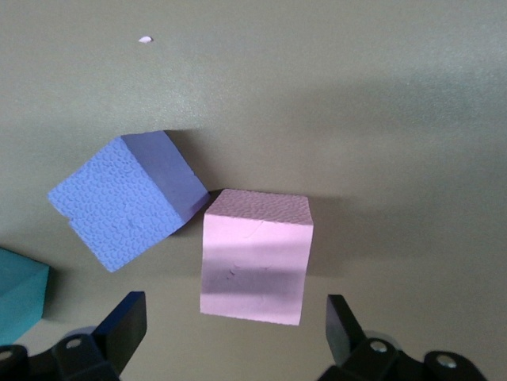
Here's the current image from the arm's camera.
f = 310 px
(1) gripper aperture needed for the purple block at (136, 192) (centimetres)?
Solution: Best guess: 8.1 cm.
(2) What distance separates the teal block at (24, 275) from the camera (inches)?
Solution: Approximately 9.5 in.
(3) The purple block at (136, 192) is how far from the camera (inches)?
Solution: 6.6 in or so.
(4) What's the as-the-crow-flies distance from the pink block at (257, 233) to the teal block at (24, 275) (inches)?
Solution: Approximately 8.0 in.
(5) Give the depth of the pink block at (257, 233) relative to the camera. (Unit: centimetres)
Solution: Estimated at 16.7 cm.
